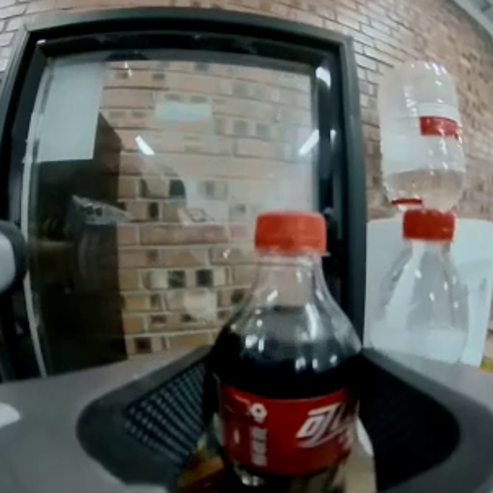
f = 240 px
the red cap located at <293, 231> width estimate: 15 mm
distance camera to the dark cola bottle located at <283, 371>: 70 mm
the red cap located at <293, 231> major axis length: 26 mm
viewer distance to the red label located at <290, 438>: 68 mm
